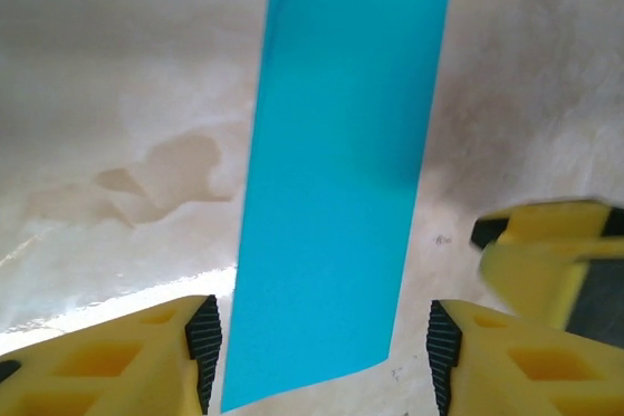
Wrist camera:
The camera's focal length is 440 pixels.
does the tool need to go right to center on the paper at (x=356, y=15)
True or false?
True.
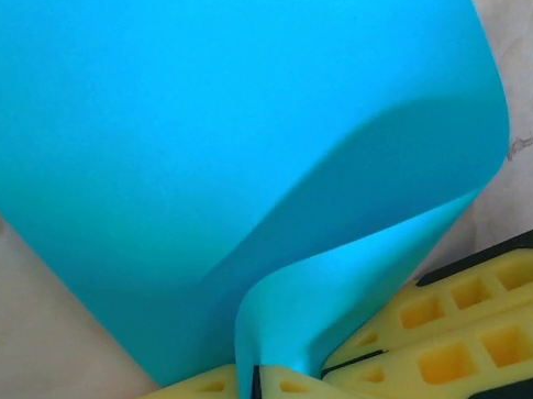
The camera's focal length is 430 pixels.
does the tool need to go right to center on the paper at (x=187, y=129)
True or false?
False.
